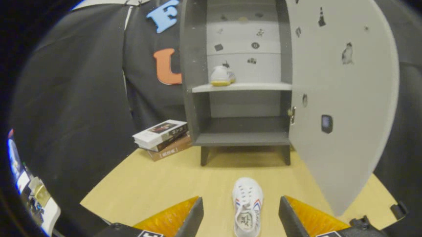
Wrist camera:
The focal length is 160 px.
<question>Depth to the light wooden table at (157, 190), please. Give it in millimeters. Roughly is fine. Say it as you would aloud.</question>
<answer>Five hundred two millimetres.</answer>
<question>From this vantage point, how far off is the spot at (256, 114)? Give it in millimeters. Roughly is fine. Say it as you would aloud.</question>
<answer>Seven hundred eighty-two millimetres.</answer>
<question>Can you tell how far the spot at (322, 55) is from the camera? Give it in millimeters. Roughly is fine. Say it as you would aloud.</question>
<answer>Two hundred forty millimetres.</answer>
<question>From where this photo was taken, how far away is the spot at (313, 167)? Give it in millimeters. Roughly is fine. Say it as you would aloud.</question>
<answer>Two hundred ninety-nine millimetres.</answer>
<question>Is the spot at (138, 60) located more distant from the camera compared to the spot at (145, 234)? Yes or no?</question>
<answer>Yes.</answer>
